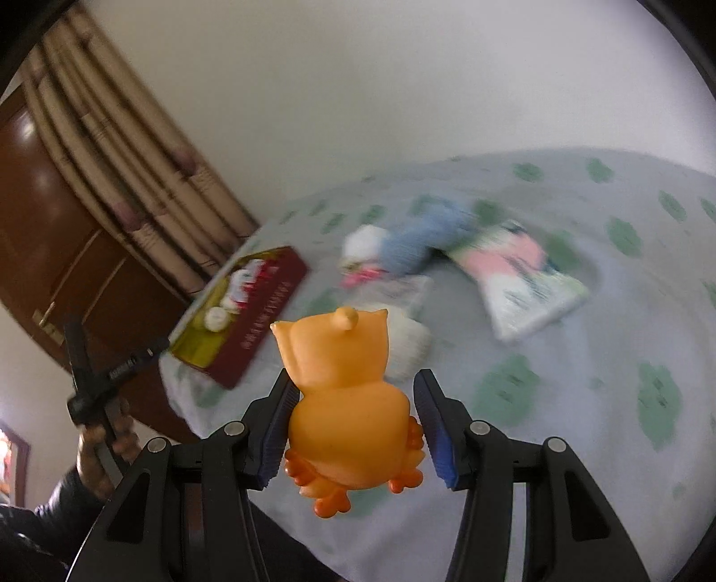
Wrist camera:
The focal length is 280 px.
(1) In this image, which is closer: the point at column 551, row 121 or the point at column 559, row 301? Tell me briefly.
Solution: I'd say the point at column 559, row 301.
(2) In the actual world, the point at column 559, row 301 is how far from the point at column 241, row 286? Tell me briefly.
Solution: Straight line: 418 millimeters.
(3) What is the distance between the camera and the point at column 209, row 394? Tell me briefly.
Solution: Roughly 343 millimeters.
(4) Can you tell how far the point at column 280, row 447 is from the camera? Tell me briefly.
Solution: 81 millimeters.
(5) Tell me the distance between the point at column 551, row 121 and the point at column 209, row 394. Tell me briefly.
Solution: roughly 688 millimeters
